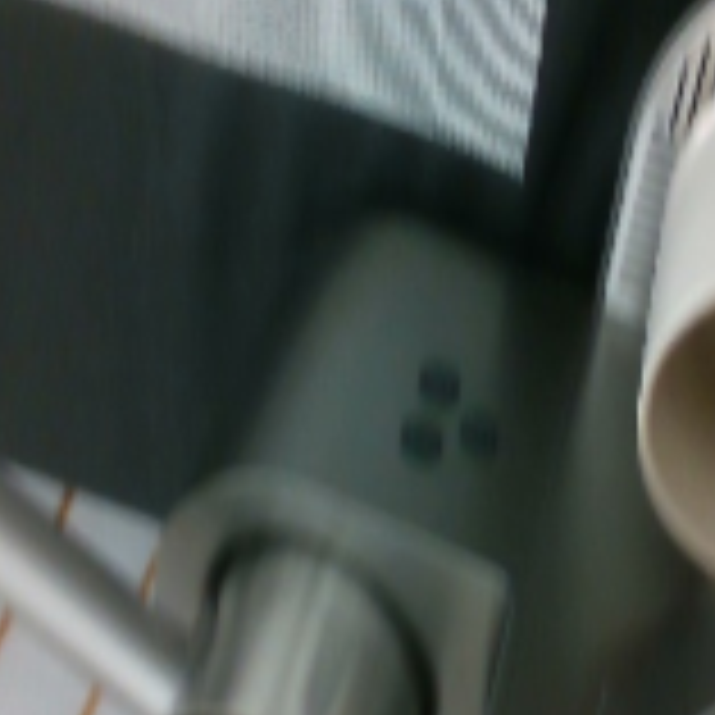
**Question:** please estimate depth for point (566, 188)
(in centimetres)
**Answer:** 46.2 centimetres

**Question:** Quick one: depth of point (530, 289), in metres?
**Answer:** 0.462 metres

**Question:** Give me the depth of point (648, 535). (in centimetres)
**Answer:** 39.3 centimetres

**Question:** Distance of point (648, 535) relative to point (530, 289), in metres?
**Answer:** 0.098 metres

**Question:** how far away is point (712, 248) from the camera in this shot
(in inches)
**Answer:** 13.5 inches

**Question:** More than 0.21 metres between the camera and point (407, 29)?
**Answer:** Yes

